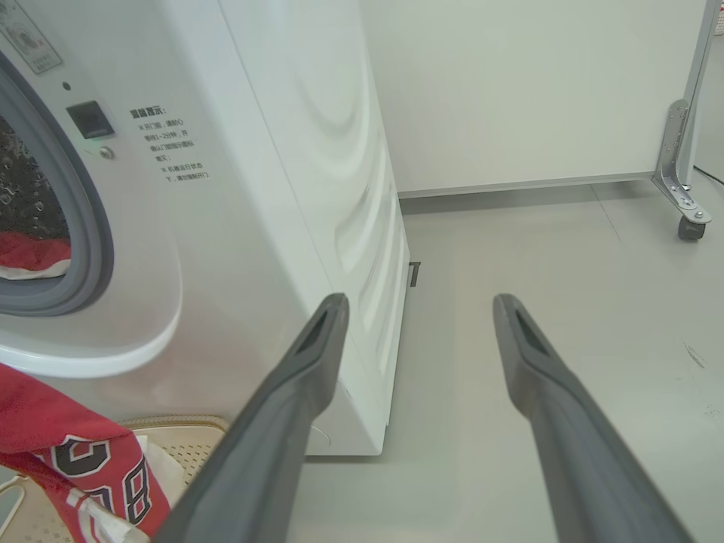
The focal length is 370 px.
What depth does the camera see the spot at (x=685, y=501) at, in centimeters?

37 centimetres

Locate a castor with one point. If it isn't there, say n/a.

(x=689, y=227)

